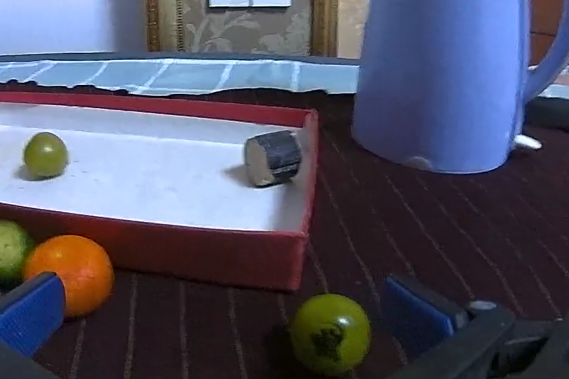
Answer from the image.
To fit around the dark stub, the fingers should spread 3.9 centimeters.
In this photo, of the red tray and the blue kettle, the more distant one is the blue kettle.
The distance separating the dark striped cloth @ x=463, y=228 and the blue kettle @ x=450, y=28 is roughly 15.0 centimeters.
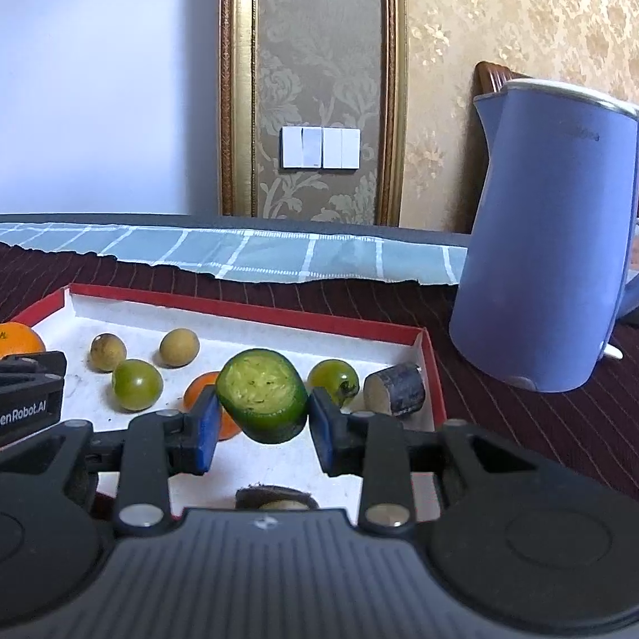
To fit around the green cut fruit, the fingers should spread 2.6 centimeters.
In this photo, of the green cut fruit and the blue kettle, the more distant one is the blue kettle.
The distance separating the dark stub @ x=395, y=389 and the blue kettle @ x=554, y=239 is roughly 15.8 centimeters.
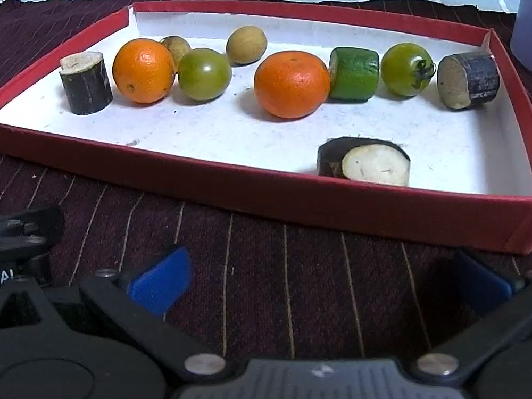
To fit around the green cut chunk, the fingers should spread 2.8 centimeters.
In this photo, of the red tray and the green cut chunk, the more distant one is the green cut chunk.
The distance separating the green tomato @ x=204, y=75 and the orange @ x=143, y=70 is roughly 3.9 centimeters.
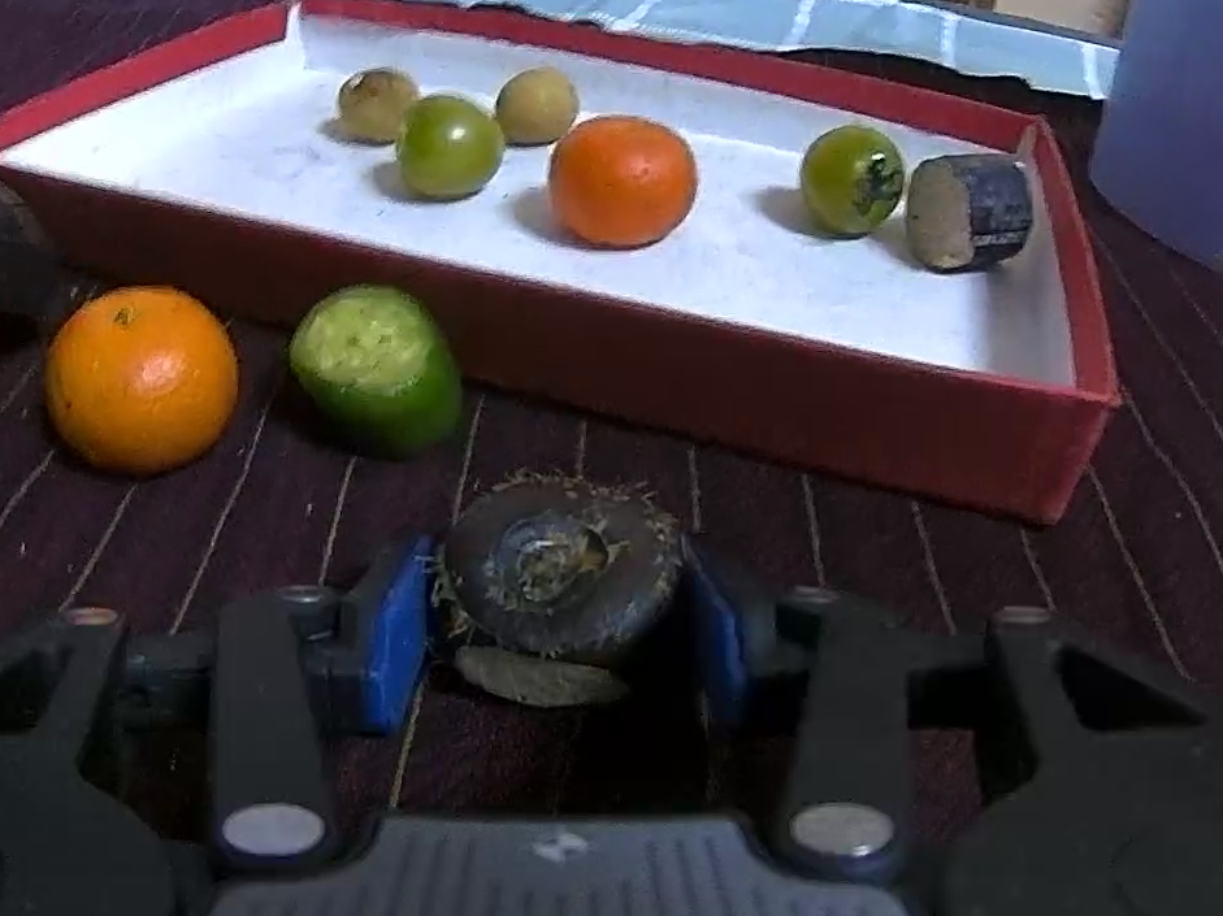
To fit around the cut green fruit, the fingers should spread 3.0 centimeters.
